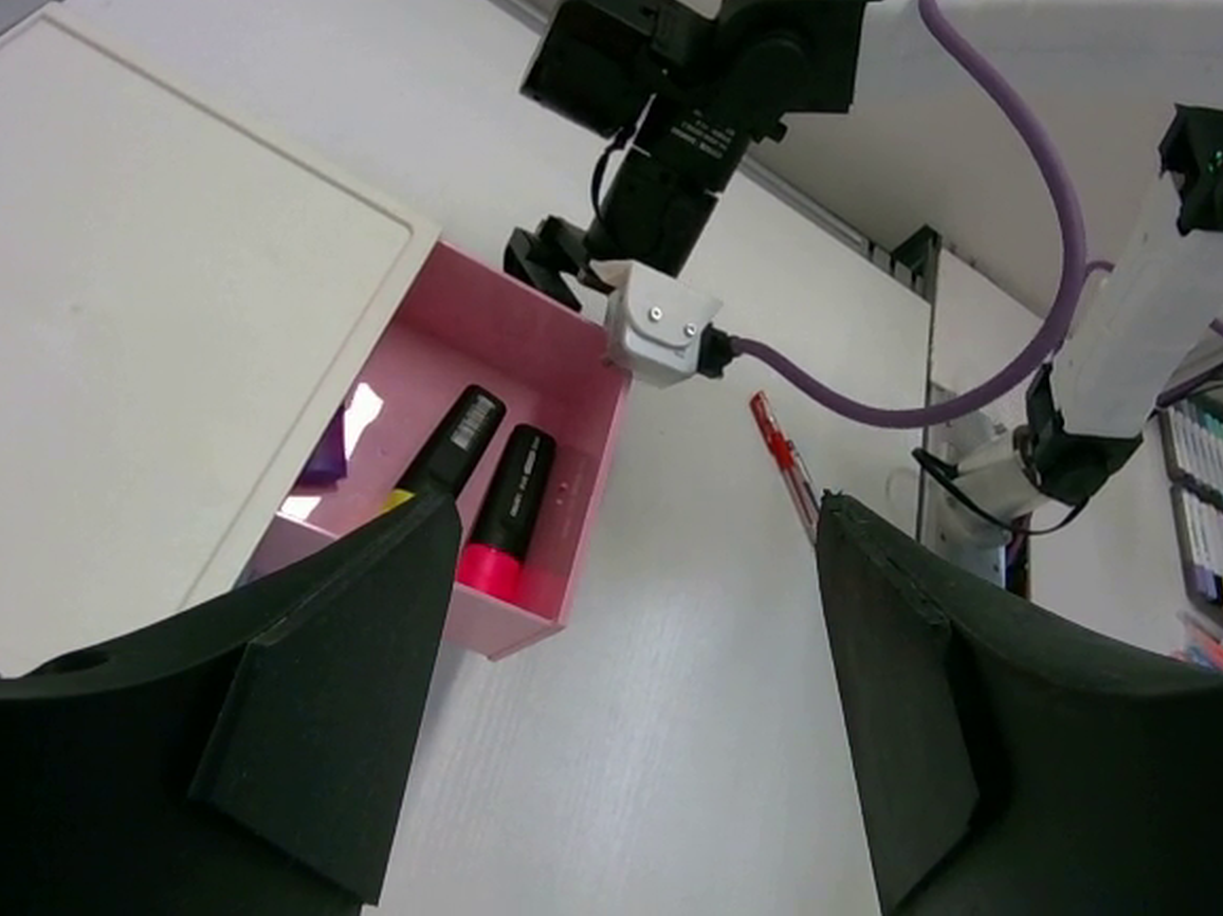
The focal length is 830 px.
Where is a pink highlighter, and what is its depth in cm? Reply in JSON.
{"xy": [500, 536], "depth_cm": 38.7}
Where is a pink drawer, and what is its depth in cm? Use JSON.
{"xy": [468, 324], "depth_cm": 41.5}
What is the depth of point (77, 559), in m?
0.248
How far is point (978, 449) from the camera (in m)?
0.702
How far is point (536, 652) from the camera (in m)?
0.473
